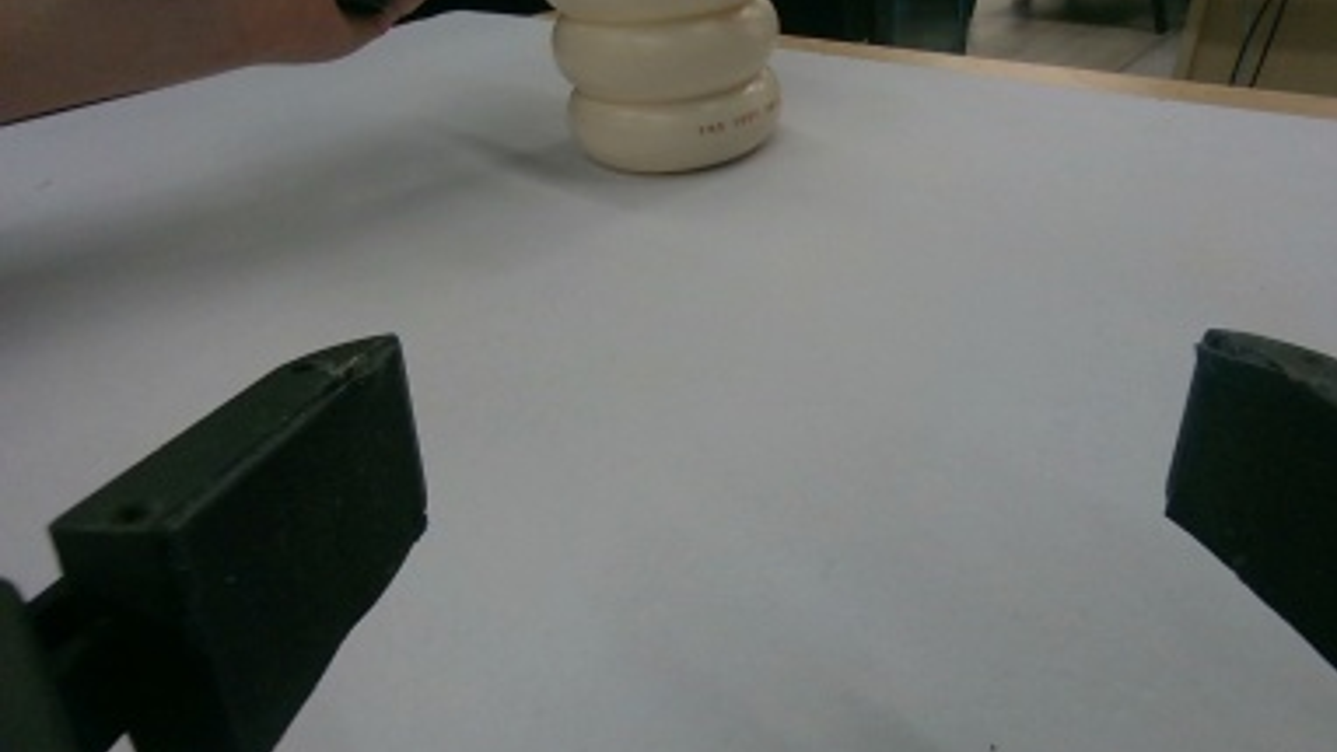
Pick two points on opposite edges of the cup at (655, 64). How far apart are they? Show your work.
True span ≈ 9.2 cm
Opposite edges: (558, 64), (768, 64)
Span in pixels = 768 − 558 = 210 px
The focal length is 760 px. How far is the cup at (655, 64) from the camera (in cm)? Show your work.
Depth = focal length × true span / span in pixels = 760 × 9.2 / 210 = 33.3 cm
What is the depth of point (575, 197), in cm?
33.7
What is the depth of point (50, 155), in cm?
44.7
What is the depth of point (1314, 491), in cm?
7.1
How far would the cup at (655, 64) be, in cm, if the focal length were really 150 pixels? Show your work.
Depth = focal length × true span / span in pixels = 150 × 9.2 / 210 = 6.6 cm
